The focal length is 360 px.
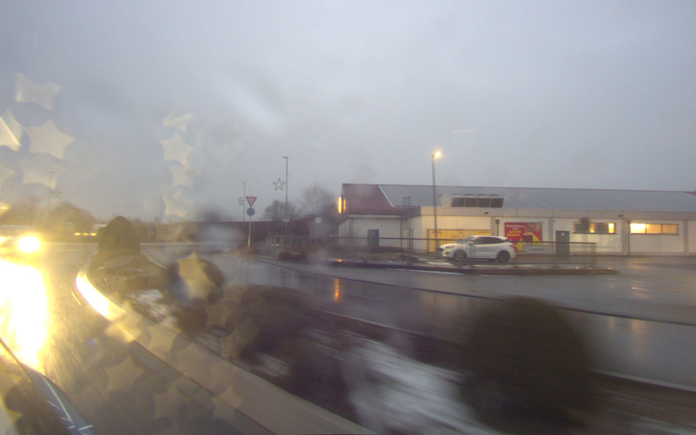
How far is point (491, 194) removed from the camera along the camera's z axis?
33.1m

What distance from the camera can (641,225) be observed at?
32.5 metres

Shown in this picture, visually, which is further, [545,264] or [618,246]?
[618,246]

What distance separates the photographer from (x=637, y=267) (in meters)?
32.4

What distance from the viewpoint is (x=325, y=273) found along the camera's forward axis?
13.3 metres

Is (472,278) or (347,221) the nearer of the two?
(472,278)

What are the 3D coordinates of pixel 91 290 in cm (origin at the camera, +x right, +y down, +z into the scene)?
(-559, 161, 805)

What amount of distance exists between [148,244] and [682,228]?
4782cm

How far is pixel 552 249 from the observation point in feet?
47.5

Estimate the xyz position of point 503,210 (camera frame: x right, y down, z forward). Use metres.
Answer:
(14.16, -0.53, 31.84)

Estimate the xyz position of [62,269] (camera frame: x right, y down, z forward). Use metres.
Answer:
(-10.13, 1.88, 13.07)

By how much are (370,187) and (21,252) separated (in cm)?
3850

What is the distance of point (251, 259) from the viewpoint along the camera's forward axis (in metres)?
19.3

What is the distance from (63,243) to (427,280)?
112ft

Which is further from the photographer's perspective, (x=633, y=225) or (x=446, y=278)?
(x=633, y=225)

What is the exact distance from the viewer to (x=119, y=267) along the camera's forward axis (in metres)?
10.1

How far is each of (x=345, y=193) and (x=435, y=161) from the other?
77.2 feet

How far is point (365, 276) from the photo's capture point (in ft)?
40.9

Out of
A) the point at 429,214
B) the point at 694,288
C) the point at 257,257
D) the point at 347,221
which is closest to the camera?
the point at 694,288

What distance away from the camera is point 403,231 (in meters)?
37.0

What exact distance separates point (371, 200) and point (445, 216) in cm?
1249

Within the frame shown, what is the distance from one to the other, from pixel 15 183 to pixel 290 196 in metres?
21.4

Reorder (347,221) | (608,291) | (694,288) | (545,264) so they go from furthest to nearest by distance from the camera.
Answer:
(347,221), (545,264), (694,288), (608,291)
